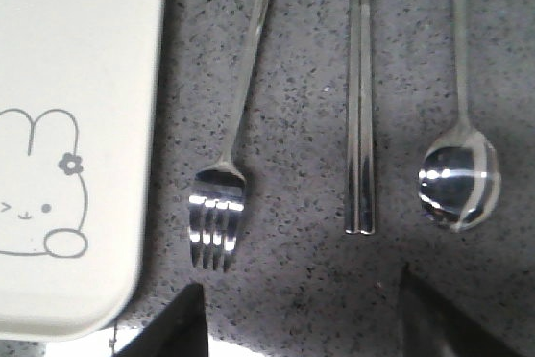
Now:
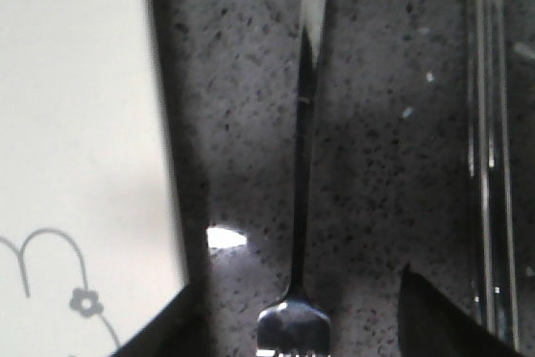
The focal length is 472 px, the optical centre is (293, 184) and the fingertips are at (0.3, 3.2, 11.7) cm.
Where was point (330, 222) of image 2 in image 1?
[257, 133]
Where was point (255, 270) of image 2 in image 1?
[199, 159]
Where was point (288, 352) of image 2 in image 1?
[213, 201]
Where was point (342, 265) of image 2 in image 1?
[260, 163]
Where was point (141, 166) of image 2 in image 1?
[136, 79]
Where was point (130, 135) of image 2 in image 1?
[133, 58]
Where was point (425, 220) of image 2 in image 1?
[319, 138]
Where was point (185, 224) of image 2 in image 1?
[156, 121]
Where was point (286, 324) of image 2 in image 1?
[215, 182]
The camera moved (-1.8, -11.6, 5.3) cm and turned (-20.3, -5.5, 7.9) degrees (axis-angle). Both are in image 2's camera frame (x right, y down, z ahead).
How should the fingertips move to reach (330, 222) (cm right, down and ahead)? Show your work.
Same point in image 1: (257, 133)
Lens distortion: small
Corrected for the turn = (257, 133) rotated by (20.3, 5.5, -7.9) degrees = (281, -47)
Parallax in y = -47 - 222 = -269 px
Pixels from centre = -47 - 184 = -231 px
Depth = (focal length * move down - pixels from centre * move ahead) / parallax = (472 * (-11.6) - (-231) * 5.3) / (-269) = (-5475.2 - (-1224.3)) / (-269) = -4250.9 / (-269) = 15.8 cm
Right of the camera = (x - centre x) * depth / focal length = (330 - 293) * 15.8 / 472 = 1.2 cm
Down from the camera = (y - centre y) * depth / focal length = (222 - 184) * 15.8 / 472 = 1.3 cm
Offset = (right, down, depth) - fingertips = (1.2, 1.3, 15.8) - (0.3, 3.2, 11.7) = (0.9, -1.9, 4.1) cm
Between the fingers? no
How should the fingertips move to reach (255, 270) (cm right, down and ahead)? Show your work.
Same point in image 1: (199, 159)
Lens distortion: small
Corrected for the turn = (199, 159) rotated by (20.3, 5.5, -7.9) degrees = (225, -6)
Parallax in y = -6 - 270 = -276 px
Pixels from centre = -6 - 184 = -190 px
Depth = (focal length * move down - pixels from centre * move ahead) / parallax = (472 * (-11.6) - (-190) * 5.3) / (-276) = (-5475.2 - (-1007)) / (-276) = -4468.2 / (-276) = 16.2 cm
Right of the camera = (x - centre x) * depth / focal length = (255 - 293) * 16.2 / 472 = -1.3 cm
Down from the camera = (y - centre y) * depth / focal length = (270 - 184) * 16.2 / 472 = 3.0 cm
Offset = (right, down, depth) - fingertips = (-1.3, 3.0, 16.2) - (0.3, 3.2, 11.7) = (-1.6, -0.2, 4.5) cm
Between the fingers? no
